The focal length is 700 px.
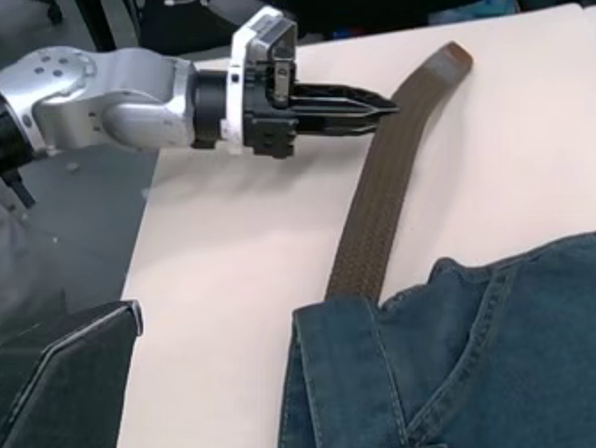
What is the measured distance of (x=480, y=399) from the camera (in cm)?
32.6

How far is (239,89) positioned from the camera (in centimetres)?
45.4

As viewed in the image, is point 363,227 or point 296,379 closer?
point 296,379

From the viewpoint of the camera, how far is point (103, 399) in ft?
0.287

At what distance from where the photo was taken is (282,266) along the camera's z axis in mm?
457

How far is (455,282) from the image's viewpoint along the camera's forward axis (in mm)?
380

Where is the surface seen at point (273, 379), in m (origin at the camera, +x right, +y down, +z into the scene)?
(-0.013, 0.085, 0.383)

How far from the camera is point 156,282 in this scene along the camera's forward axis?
48.0 centimetres

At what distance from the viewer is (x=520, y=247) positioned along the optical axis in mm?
427

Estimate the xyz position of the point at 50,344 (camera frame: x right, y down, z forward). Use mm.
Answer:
(-27, 13, 78)

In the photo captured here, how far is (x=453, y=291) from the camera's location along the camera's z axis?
376mm

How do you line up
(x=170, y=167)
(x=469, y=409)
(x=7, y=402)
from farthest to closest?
(x=170, y=167) → (x=469, y=409) → (x=7, y=402)

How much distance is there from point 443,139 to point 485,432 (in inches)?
10.89

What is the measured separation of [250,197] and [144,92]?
113 mm

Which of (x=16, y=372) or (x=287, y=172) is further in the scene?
(x=287, y=172)

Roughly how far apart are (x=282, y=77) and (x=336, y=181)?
87mm

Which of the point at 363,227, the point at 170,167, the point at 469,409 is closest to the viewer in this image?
the point at 469,409

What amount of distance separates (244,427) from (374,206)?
16.0cm

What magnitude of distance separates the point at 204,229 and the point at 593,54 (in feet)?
1.166

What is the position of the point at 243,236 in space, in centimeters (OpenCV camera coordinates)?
(-3.8, 0.9, 49.0)

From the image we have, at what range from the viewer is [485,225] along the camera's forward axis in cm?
45.1

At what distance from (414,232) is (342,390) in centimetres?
16.6

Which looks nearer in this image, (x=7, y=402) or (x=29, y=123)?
(x=7, y=402)
